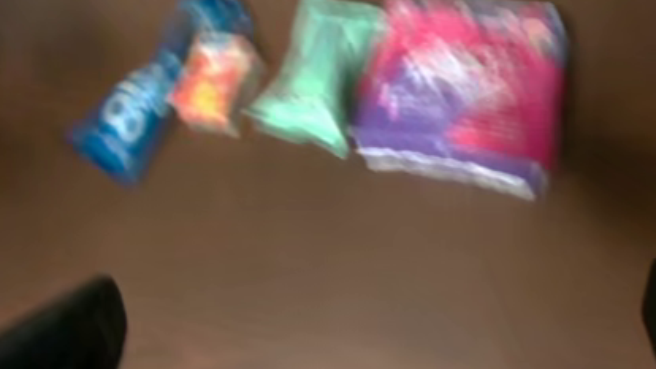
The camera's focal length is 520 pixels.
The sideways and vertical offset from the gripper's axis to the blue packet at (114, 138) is 21.9 cm left and 12.0 cm down.
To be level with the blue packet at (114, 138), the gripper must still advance 31.4 cm.
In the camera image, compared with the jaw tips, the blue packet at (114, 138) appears higher.
